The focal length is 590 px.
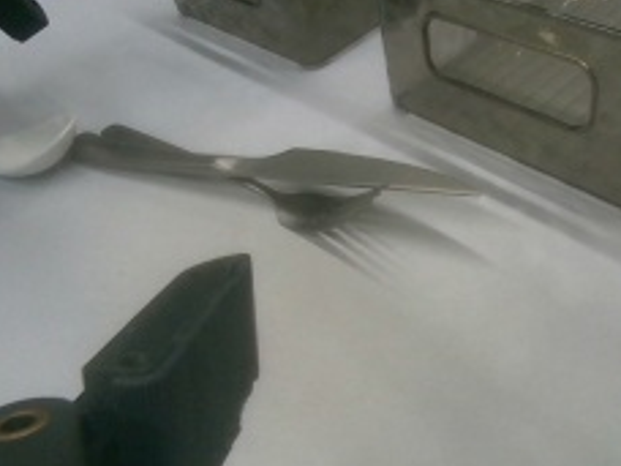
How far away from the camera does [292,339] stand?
22.3cm

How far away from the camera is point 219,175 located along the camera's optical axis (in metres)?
0.295

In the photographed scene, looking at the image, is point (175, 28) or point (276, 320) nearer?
point (276, 320)

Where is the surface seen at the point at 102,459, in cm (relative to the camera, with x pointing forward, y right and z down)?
(6.8, -2.2, 2.5)

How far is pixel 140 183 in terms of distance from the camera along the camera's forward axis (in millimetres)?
310

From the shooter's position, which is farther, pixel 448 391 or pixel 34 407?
pixel 448 391

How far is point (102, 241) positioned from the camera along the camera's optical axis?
28.5 cm

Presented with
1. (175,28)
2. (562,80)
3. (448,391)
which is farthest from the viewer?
(175,28)

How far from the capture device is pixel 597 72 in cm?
19.7

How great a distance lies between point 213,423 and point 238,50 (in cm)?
33.5

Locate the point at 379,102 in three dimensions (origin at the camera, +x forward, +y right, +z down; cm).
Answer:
(31.8, 3.8, -7.0)

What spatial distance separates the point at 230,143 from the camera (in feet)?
1.045

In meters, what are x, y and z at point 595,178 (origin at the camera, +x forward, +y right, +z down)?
(0.229, 0.116, -0.023)

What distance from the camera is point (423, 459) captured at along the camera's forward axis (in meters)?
0.179

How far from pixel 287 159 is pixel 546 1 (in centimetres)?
20.7

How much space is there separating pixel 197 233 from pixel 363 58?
152 millimetres

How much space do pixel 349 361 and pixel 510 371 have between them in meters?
0.056

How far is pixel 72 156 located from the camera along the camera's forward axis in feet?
1.109

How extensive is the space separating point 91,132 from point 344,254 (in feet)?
0.597

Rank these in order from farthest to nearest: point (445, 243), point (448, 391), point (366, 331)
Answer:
1. point (445, 243)
2. point (366, 331)
3. point (448, 391)

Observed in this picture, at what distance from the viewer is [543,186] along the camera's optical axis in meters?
0.248

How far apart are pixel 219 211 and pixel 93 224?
0.197ft

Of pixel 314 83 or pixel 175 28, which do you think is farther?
pixel 175 28
